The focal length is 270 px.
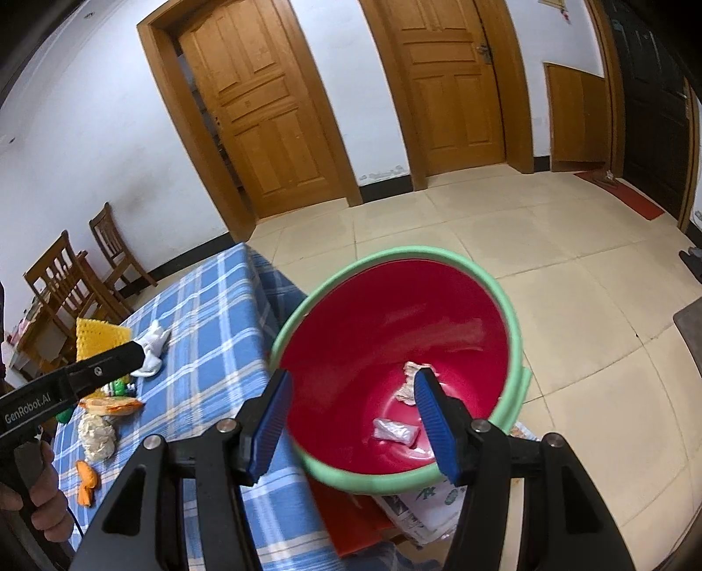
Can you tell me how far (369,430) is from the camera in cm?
39.3

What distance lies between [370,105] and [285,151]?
28.10 inches

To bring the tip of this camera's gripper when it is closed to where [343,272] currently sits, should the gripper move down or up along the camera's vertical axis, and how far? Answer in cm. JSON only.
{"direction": "up", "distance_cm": 7.4}

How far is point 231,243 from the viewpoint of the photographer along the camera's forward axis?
6.143 feet

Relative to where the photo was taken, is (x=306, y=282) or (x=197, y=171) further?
(x=197, y=171)

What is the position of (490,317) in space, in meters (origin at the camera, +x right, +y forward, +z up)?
(0.135, 0.237, -0.012)

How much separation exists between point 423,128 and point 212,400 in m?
1.97

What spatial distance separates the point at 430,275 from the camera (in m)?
0.29

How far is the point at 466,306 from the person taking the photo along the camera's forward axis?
278 mm

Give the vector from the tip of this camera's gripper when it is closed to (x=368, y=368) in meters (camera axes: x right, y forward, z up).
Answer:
(0.026, 0.289, -0.063)

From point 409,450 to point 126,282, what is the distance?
281.1cm

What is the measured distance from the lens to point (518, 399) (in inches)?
6.61

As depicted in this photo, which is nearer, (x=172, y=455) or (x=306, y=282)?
(x=172, y=455)

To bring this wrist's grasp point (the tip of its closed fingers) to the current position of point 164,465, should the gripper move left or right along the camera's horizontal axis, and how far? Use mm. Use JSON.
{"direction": "left", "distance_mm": 56}

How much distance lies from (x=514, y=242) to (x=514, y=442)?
124.6 cm

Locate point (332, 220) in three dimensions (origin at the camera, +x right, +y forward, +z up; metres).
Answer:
(-0.124, 1.665, 0.540)

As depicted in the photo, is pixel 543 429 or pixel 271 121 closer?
pixel 543 429

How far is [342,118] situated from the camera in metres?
1.31

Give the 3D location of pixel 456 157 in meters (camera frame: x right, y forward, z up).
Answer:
(0.786, 1.690, 1.101)

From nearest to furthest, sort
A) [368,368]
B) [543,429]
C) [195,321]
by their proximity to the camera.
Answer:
[195,321] < [368,368] < [543,429]

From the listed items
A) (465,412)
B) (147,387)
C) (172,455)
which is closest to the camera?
(172,455)

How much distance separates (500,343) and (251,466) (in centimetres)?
23.0

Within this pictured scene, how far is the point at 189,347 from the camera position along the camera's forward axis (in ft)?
0.90

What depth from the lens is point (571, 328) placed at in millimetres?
674

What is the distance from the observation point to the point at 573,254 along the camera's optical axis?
2.910 ft

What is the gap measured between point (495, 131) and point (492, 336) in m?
2.11

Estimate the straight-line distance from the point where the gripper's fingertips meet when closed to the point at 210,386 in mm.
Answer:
168
